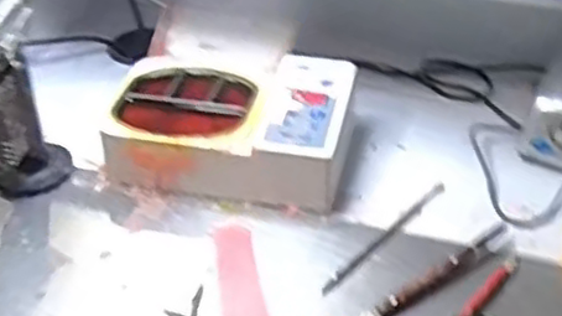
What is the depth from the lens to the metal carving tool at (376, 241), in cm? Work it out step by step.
Edges: (321, 293), (443, 184)
Physical span parallel to the image plane ≈ 12.3 cm
Span in pixels = sqrt((443 - 321)^2 + (293 - 184)^2) = 164 px
Focal length ≈ 800 px
Distance = focal length * physical span / span in pixels = 800 * 12.3 / 164 = 60.0 cm
